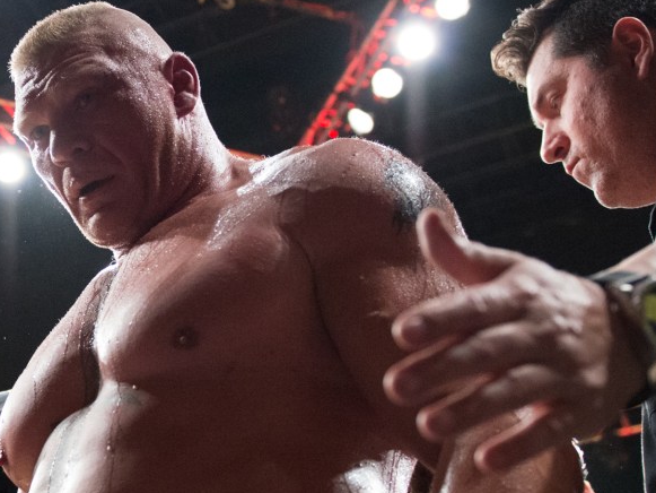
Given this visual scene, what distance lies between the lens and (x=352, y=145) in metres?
1.50

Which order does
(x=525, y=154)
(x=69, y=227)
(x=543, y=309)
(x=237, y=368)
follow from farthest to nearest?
(x=69, y=227) → (x=525, y=154) → (x=237, y=368) → (x=543, y=309)

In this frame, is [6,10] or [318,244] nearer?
[318,244]

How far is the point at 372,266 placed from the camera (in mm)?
1310

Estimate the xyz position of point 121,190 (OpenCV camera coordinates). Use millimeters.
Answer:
(-355, -96, 1726)

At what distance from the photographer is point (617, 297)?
30.5 inches

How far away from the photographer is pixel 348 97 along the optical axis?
23.2 feet

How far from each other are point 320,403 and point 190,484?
19 cm

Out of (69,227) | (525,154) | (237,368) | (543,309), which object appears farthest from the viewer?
(69,227)

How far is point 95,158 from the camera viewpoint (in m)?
1.74

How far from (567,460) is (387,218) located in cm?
41

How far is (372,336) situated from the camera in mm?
1258

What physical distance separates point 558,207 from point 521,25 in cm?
725

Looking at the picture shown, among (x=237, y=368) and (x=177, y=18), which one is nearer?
(x=237, y=368)

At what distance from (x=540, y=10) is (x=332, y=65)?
7.28 meters

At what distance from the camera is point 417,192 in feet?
4.67

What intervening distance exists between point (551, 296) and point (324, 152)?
0.82 meters

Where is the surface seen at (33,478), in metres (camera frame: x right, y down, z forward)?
(-0.43, 0.34, 1.44)

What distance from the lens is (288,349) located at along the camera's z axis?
1304 millimetres

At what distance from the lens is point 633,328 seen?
771 millimetres

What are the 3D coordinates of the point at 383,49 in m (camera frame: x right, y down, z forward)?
(0.36, -1.30, 6.72)

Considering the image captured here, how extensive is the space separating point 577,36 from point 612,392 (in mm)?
999
